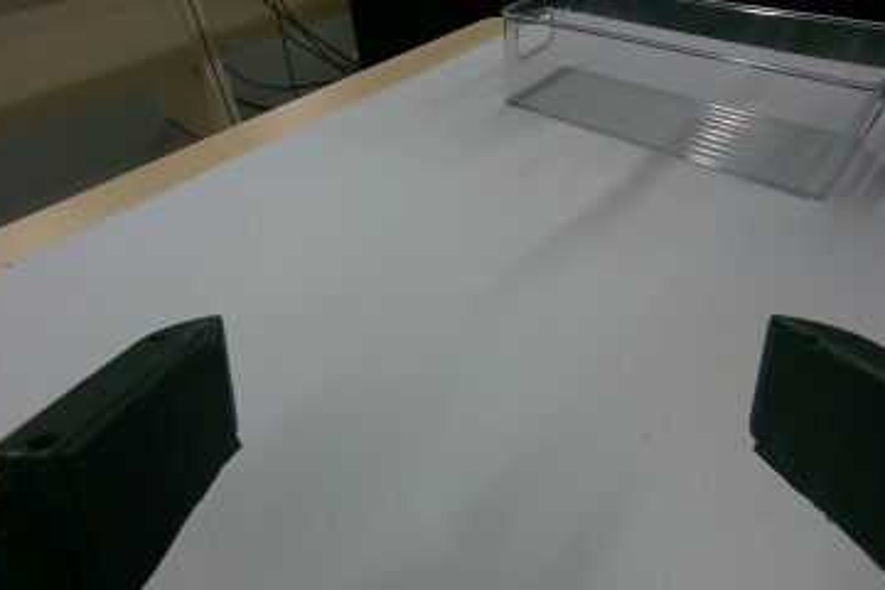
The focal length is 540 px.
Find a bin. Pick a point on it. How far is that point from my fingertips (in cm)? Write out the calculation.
Where the fingertips would meet: pixel (495, 330), depth ≈ 11.4 cm
Bin: pixel (716, 84), depth ≈ 35.7 cm
Forward = object depth - fingertip depth = 35.7 - 11.4 = 24.3 cm
Right of the fingertips ≈ 17.0 cm
Down from the fingertips ≈ -14.9 cm
Distance = √(forward² + right² + down²) = √(24.3² + 17.0² + (-14.9)²) = 33.2 cm
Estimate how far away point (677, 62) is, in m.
0.36
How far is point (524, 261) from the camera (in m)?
0.31
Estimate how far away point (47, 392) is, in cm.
25.8
